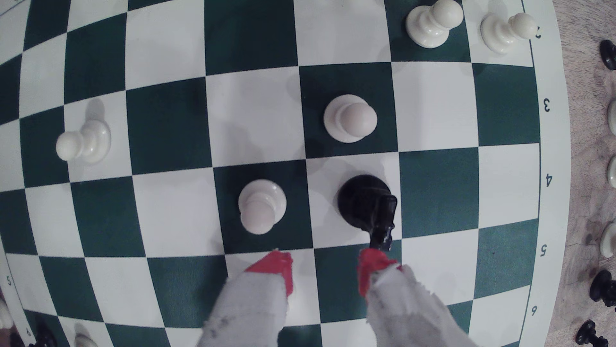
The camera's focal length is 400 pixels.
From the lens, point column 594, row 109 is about 16 cm away.
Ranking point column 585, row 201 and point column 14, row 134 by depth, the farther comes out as point column 585, row 201.
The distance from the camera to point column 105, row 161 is 15 cm.
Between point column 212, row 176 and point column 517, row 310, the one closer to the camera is point column 212, row 176.
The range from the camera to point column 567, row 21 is 16 cm.
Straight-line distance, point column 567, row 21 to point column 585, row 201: 10 cm.
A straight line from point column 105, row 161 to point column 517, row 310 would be 22 cm long.
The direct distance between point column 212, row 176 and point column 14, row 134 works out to 12 cm.
